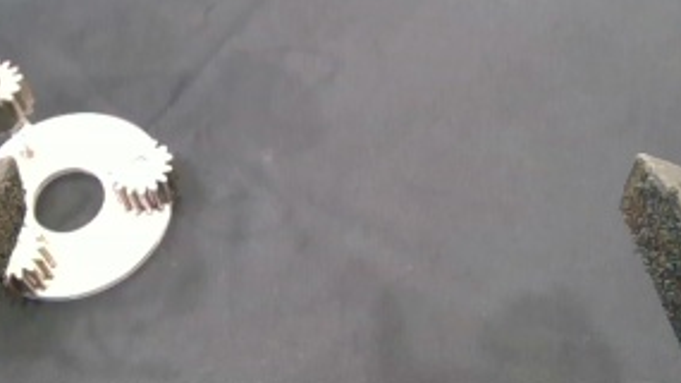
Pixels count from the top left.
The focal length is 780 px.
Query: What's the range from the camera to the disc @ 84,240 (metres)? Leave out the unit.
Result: 0.482
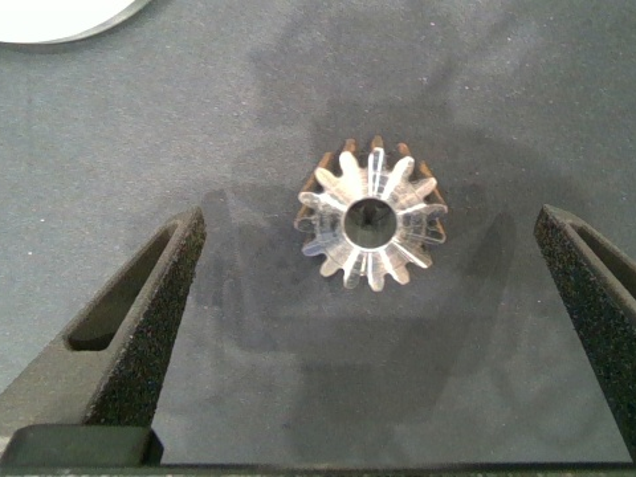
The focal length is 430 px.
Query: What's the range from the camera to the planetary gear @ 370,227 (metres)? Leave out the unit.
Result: 0.126
